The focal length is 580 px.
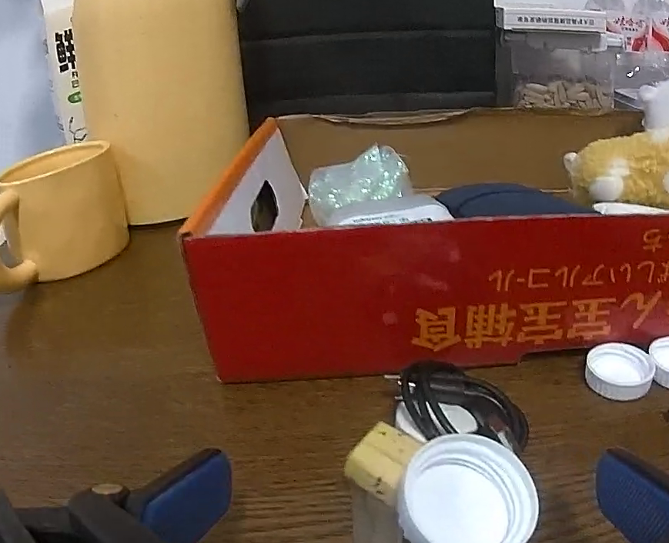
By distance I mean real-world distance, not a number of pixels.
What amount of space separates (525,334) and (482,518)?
0.097 meters

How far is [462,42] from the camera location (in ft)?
1.667

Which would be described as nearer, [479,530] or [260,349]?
[479,530]

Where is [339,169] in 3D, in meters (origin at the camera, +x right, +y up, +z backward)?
(0.002, 0.061, -0.341)

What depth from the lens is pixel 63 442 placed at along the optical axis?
0.224 m

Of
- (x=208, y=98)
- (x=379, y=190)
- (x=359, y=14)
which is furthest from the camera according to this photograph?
(x=359, y=14)

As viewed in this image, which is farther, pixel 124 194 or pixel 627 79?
pixel 627 79

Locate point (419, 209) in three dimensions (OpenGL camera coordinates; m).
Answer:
(0.043, 0.032, -0.290)

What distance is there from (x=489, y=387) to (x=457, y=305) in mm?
36

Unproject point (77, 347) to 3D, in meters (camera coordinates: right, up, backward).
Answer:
(-0.144, -0.039, -0.296)

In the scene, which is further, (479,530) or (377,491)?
(377,491)

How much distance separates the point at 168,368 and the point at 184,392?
0.081 feet

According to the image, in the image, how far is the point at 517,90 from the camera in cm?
52.3

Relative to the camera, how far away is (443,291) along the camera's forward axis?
219 mm

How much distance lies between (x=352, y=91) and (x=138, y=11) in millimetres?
231

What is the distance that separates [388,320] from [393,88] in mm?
369

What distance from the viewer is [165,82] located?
406mm

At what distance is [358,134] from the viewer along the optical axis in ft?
1.375

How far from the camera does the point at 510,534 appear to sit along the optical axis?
5.67 inches

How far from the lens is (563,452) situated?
0.187 metres

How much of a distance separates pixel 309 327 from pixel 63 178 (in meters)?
0.230

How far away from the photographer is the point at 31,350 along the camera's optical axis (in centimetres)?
30.0

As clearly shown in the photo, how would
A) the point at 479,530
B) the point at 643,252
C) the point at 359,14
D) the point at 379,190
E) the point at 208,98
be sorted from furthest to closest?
the point at 359,14 → the point at 208,98 → the point at 379,190 → the point at 643,252 → the point at 479,530
